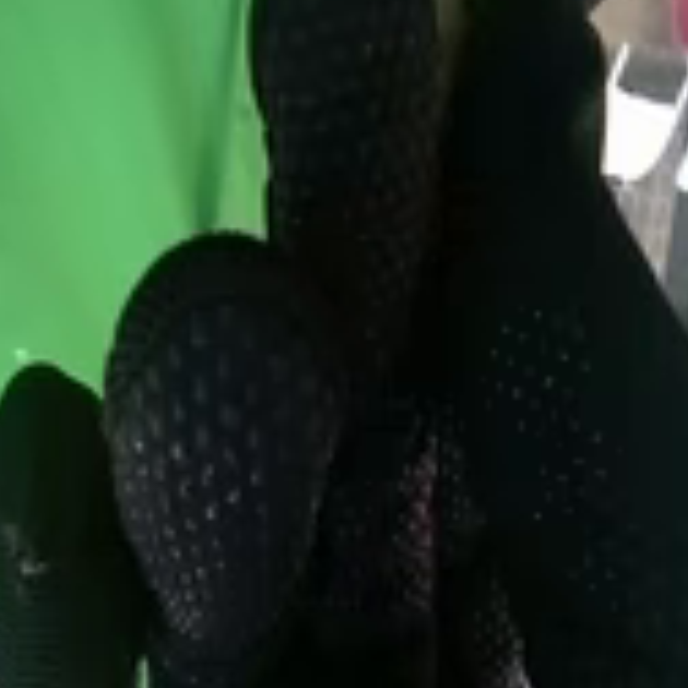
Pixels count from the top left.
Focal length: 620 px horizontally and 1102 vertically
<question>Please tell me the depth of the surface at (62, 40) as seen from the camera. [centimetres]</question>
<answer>103.5</answer>
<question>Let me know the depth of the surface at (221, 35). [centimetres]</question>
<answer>125.4</answer>
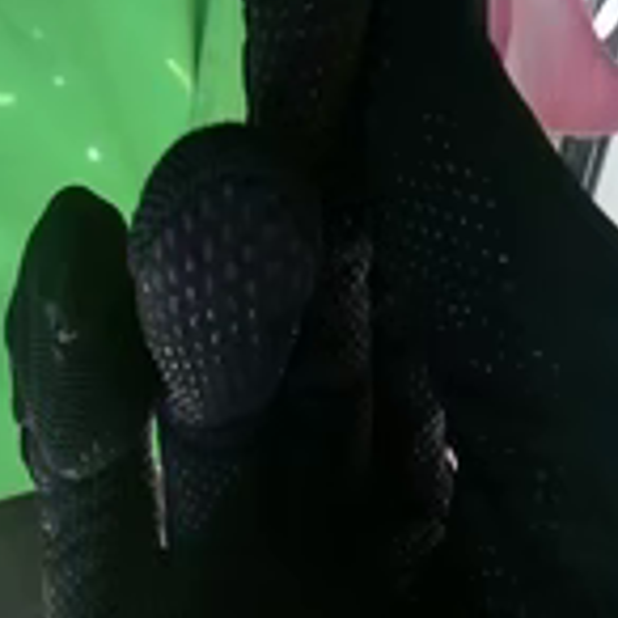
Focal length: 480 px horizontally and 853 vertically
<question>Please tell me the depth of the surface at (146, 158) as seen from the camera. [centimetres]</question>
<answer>117.7</answer>
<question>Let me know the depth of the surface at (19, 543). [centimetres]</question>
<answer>249.0</answer>
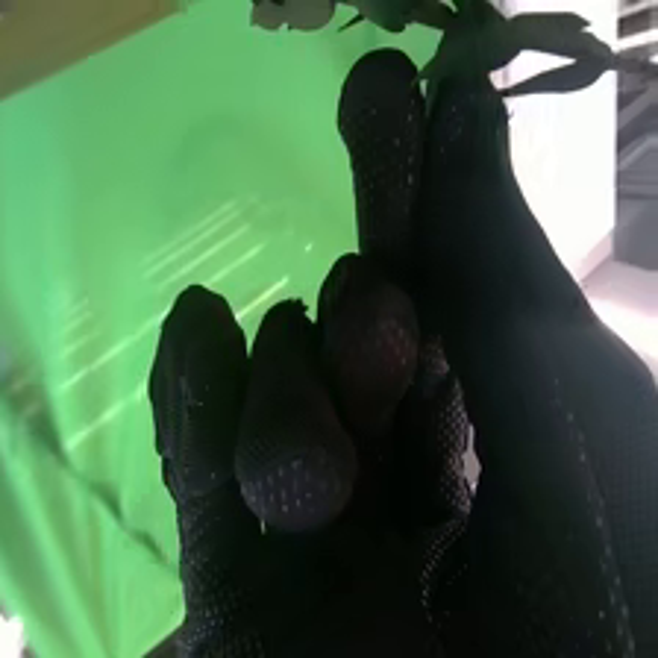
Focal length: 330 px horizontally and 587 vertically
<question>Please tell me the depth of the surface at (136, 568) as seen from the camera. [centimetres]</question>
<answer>128.7</answer>
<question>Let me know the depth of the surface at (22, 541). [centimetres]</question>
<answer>114.4</answer>
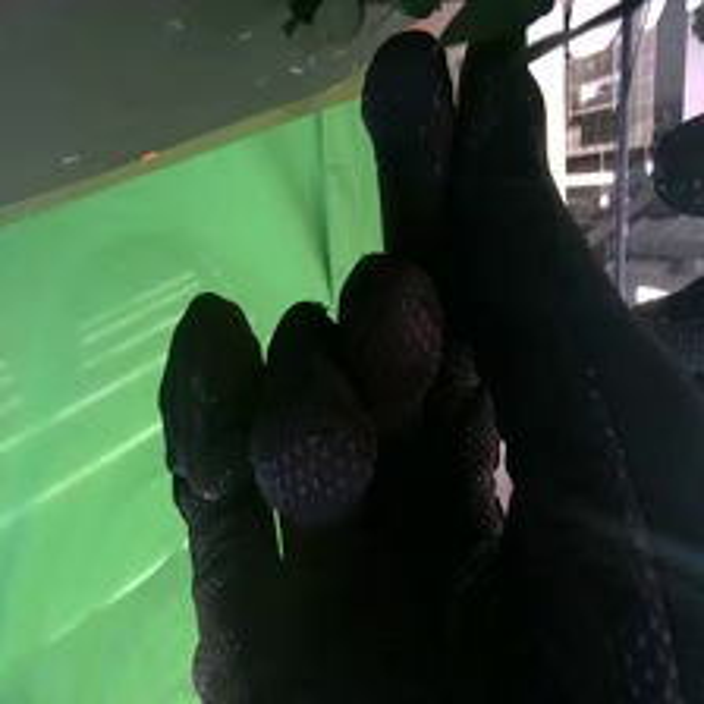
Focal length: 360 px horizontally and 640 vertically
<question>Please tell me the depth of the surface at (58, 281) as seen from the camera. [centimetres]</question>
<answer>94.0</answer>
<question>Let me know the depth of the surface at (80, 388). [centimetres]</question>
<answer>100.5</answer>
